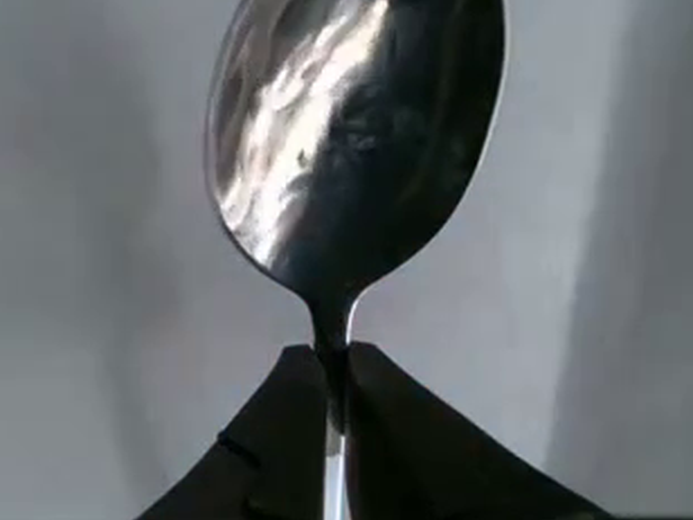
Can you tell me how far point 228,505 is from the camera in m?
0.061

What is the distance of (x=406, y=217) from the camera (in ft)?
0.346

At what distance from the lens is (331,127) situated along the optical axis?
3.91 inches

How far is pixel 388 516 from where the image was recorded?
0.248 feet

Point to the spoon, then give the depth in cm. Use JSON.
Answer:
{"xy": [361, 70], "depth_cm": 9.9}

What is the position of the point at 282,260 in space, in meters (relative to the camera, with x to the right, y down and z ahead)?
(-0.009, 0.000, 0.100)

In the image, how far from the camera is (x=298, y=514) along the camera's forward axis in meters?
0.061

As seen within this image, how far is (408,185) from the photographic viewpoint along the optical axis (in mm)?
104

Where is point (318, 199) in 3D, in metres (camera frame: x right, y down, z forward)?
(-0.004, -0.008, 0.101)

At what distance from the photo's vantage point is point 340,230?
0.337ft

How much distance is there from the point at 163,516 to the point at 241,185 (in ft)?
0.159

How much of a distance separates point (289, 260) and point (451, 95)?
32 millimetres

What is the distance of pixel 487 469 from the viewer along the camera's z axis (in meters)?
0.071

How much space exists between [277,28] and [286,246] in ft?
0.095
